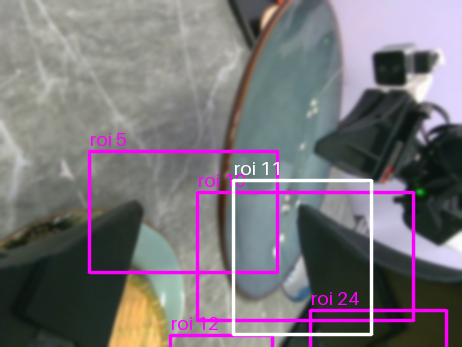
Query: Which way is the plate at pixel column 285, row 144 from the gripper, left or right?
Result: right
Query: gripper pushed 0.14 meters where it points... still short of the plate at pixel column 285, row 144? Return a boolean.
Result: false
